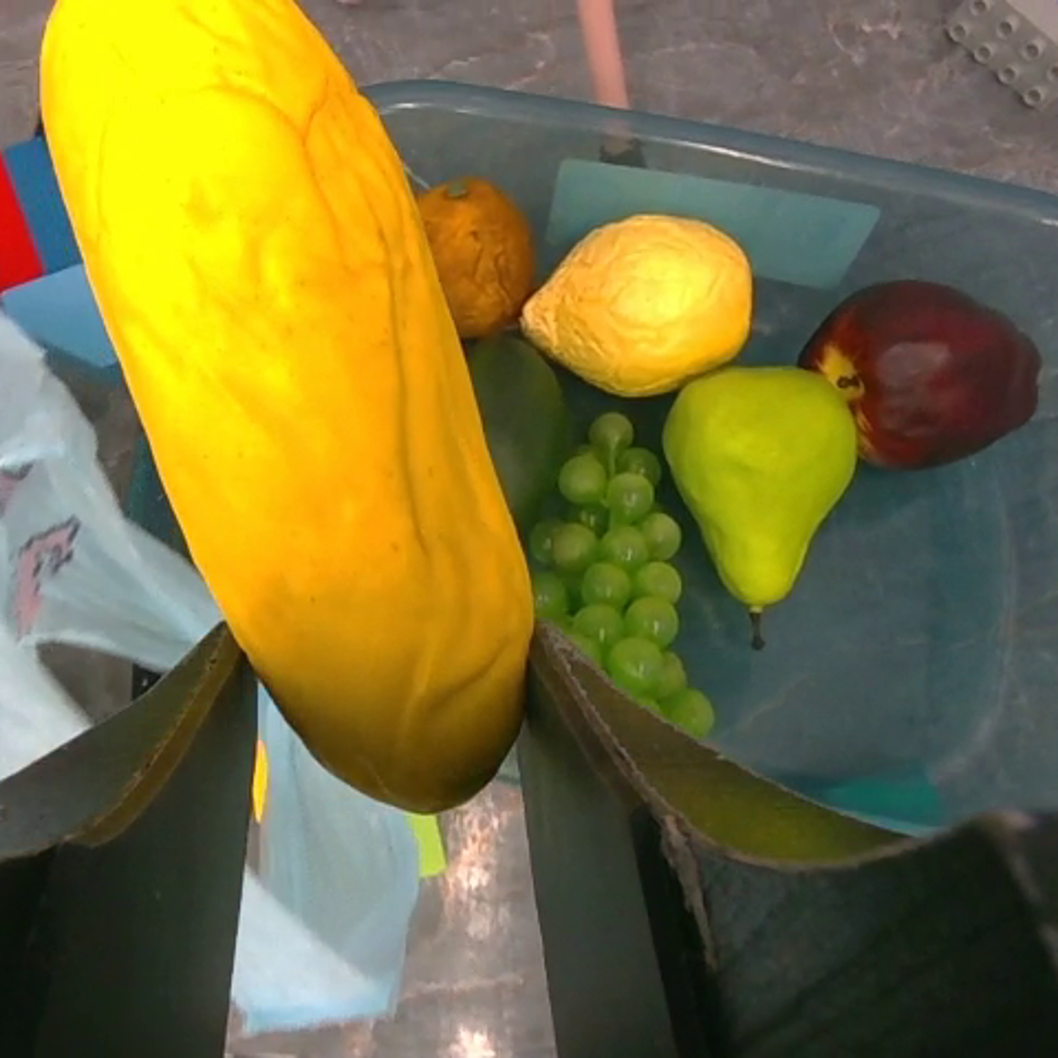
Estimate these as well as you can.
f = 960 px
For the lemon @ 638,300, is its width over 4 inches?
no

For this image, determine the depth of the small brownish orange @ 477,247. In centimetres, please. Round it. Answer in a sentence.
In this image, the depth of the small brownish orange @ 477,247 is roughly 37 centimetres.

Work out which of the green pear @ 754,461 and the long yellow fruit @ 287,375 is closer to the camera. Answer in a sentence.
From the camera's viewpoint, the closer of the green pear @ 754,461 and the long yellow fruit @ 287,375 is the long yellow fruit.

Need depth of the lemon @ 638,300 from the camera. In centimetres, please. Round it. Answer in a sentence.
Looking through the camera, the lemon @ 638,300 is about 35 centimetres away.

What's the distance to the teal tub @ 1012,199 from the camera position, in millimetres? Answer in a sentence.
Looking through the camera, the teal tub @ 1012,199 is about 343 millimetres away.

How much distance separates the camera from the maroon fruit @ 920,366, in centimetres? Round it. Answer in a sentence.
Along the camera's viewing axis, the maroon fruit @ 920,366 is 34 centimetres out.

